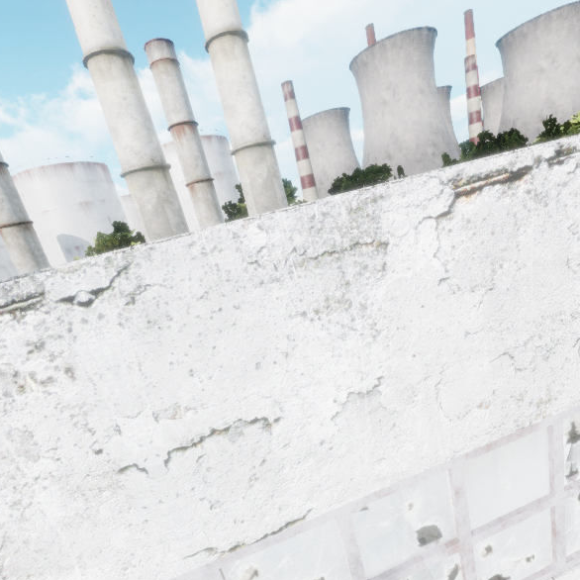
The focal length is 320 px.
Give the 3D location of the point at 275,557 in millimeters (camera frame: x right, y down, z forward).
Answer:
(-353, 6513, 7652)

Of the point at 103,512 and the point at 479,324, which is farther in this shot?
the point at 479,324

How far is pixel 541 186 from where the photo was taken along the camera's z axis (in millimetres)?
2867

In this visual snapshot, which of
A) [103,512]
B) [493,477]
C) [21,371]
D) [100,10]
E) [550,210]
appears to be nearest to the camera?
[21,371]

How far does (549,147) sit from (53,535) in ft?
17.1

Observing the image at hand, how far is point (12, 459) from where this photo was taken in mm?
2257

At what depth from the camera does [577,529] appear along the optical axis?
4.91 metres

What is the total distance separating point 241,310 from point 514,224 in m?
2.55

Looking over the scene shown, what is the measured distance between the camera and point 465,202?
2.72 meters

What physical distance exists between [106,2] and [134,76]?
3641mm

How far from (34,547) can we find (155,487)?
98 cm

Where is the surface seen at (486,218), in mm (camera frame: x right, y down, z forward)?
(1719, -627, 2795)

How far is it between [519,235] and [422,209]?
3.44 ft

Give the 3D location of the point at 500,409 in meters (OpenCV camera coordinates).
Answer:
(2.17, 1.23, 3.28)

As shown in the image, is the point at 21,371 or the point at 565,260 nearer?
the point at 21,371

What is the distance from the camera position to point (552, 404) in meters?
3.45

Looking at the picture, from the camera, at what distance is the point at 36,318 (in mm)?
2118

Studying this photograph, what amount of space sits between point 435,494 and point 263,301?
8759mm

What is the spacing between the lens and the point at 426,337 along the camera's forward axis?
9.48ft

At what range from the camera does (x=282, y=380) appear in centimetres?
264

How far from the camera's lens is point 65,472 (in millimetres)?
2364

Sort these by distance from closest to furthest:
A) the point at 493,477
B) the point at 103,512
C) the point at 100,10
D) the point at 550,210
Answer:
the point at 103,512 → the point at 550,210 → the point at 493,477 → the point at 100,10

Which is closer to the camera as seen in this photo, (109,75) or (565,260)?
(565,260)
